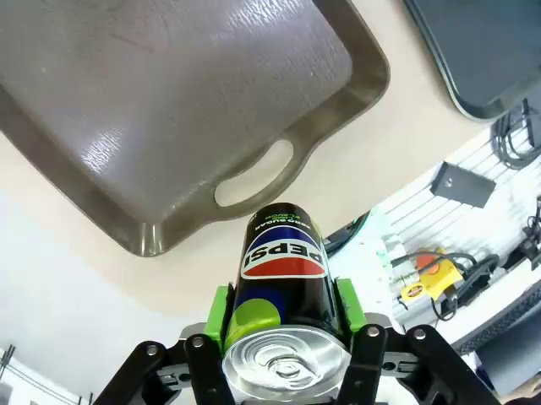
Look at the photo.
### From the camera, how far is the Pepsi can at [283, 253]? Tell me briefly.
Roughly 13.6cm.

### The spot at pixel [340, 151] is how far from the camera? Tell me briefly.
Around 27.1cm.

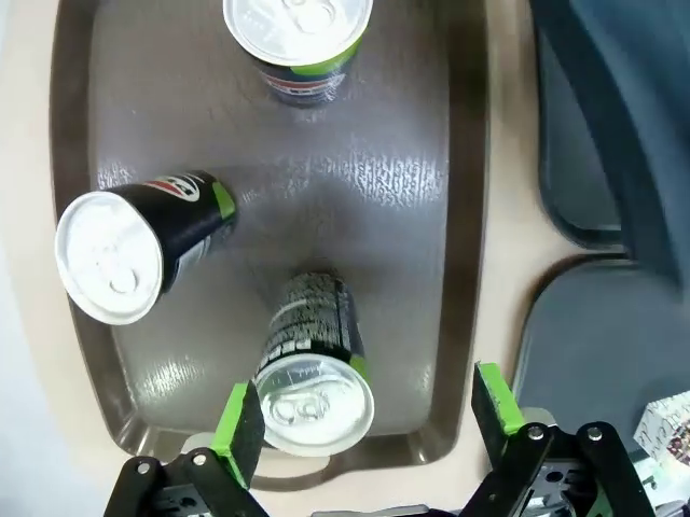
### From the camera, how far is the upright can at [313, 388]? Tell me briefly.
Roughly 14.6cm.

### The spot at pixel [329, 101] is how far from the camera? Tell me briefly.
Around 23.0cm.

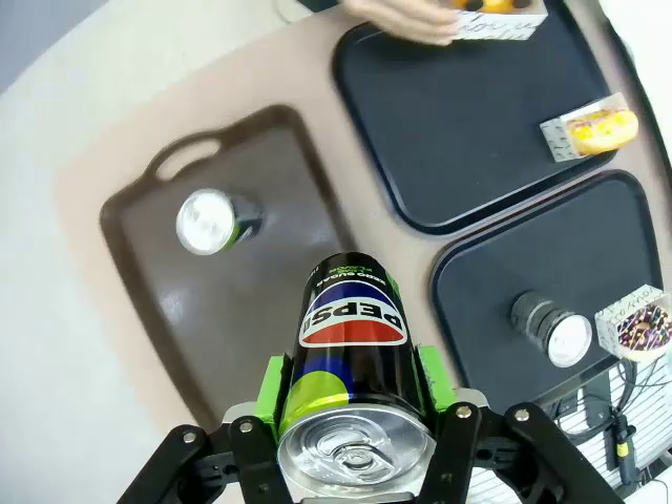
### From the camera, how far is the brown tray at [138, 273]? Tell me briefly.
Roughly 44.4cm.

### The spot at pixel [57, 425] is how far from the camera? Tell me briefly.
Around 52.8cm.

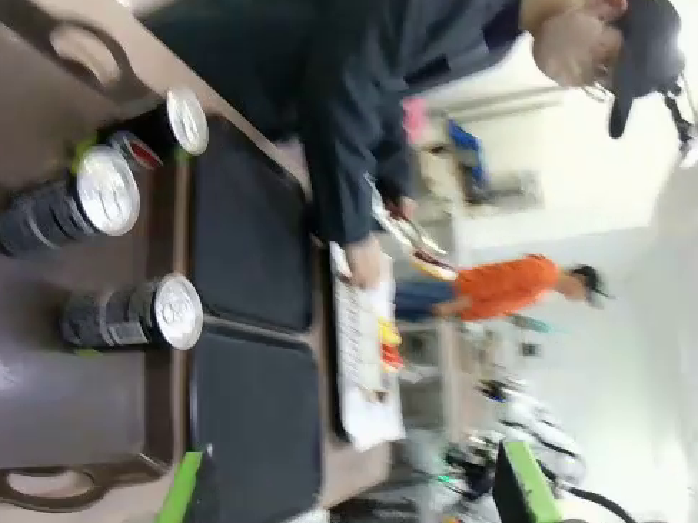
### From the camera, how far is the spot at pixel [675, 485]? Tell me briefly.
Roughly 276.8cm.

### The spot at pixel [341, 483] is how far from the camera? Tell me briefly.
Around 86.4cm.

